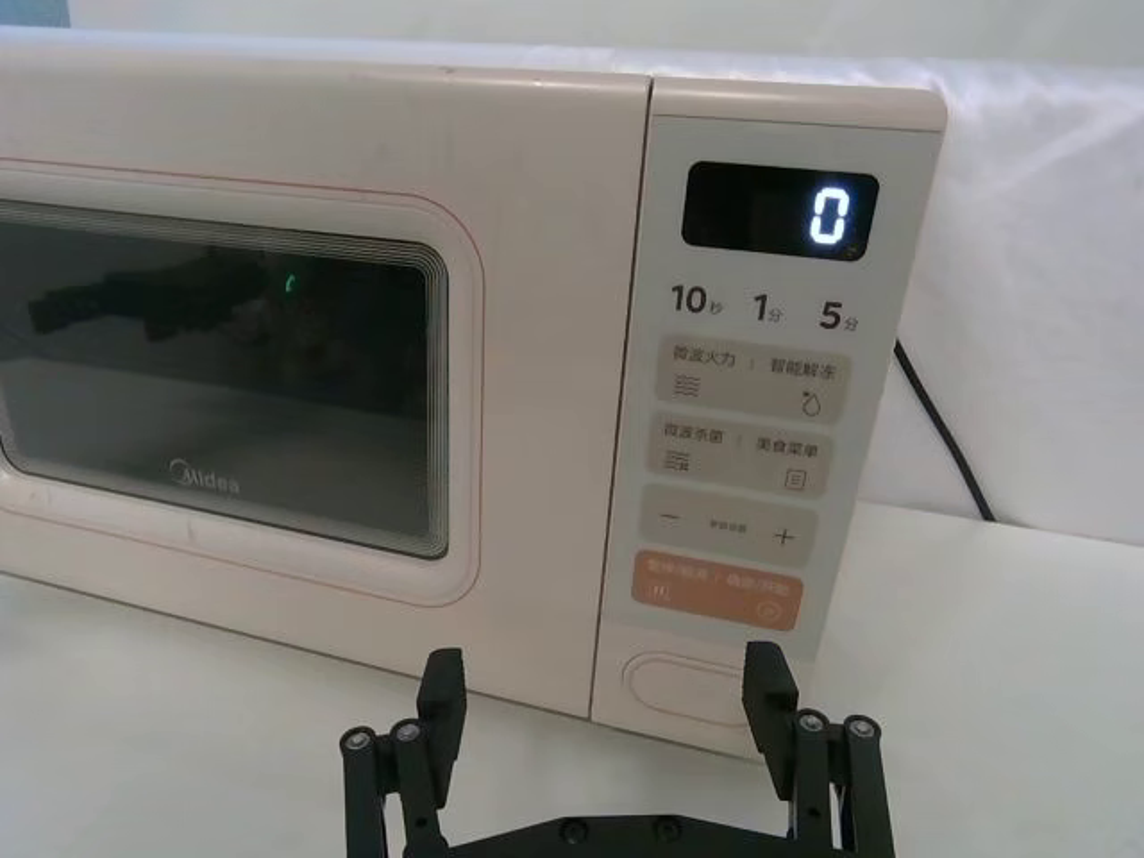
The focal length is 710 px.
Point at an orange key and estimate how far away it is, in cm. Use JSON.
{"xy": [715, 587], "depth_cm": 25.2}
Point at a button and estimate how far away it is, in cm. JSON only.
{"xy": [689, 683], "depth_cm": 26.9}
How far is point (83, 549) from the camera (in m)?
0.332
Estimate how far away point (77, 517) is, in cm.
32.6
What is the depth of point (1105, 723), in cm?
32.8
